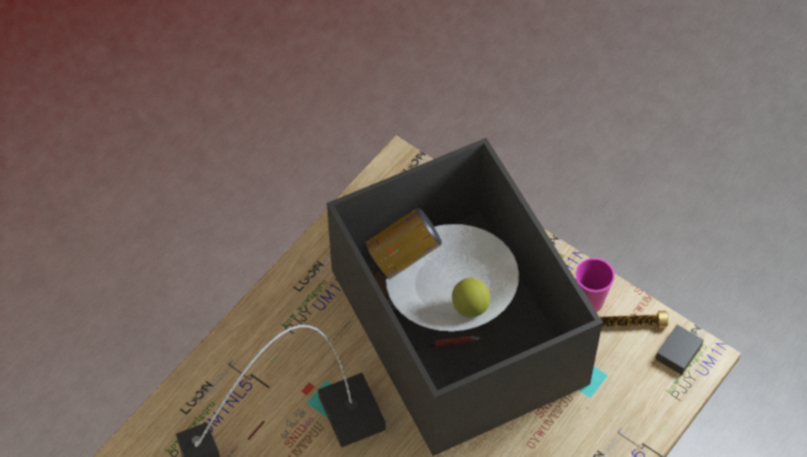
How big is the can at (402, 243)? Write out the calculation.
Physical size ~ 11.2 cm
Edge pixels: (374, 263), (431, 224)
Size in the image = sqrt((431 - 374)**2 + (263 - 224)**2) = 69 px
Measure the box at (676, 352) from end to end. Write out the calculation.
Physical size ~ 7.4 cm
Edge pixels: (668, 366), (691, 332)
Size in the image = sqrt((691 - 668)**2 + (366 - 332)**2) = 41 px
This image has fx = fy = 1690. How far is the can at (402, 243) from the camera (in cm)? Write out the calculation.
Distance from the camera = focal length * physical size / size in the image = 1690 * 11.2 / 69 = 274.3 cm
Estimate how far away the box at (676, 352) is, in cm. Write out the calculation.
Distance from the camera = focal length * physical size / size in the image = 1690 * 7.4 / 41 = 305.0 cm
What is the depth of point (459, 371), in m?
2.89
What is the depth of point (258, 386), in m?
2.88
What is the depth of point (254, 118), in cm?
393.2
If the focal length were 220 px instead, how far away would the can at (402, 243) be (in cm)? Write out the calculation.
Distance from the camera = focal length * physical size / size in the image = 220 * 11.2 / 69 = 35.7 cm
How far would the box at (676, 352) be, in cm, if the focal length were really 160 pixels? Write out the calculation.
Distance from the camera = focal length * physical size / size in the image = 160 * 7.4 / 41 = 28.9 cm
